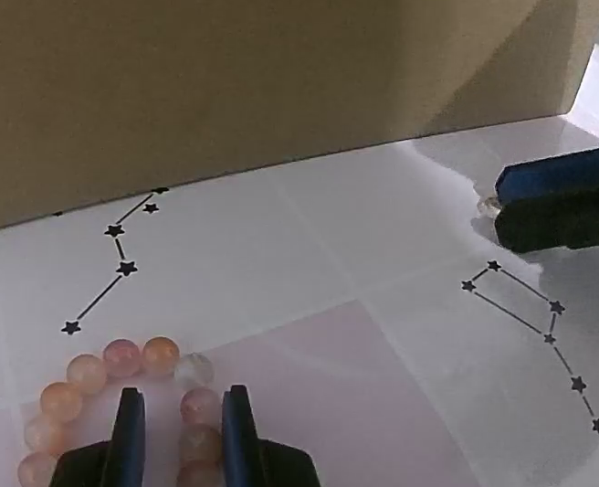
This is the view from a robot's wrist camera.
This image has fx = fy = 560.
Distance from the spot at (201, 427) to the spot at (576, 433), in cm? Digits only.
10.3
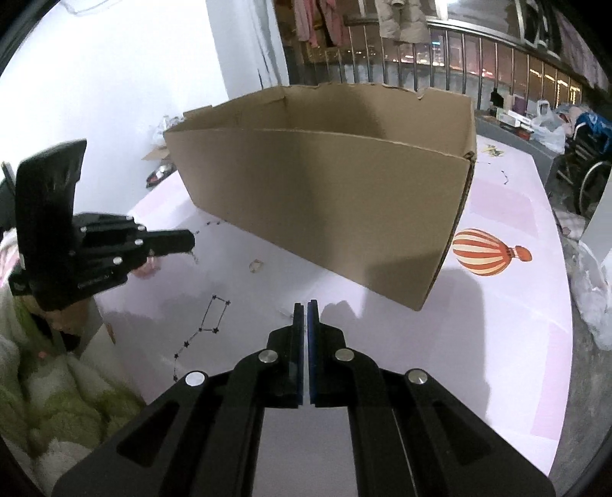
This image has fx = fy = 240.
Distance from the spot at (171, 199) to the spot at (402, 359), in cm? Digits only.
37.4
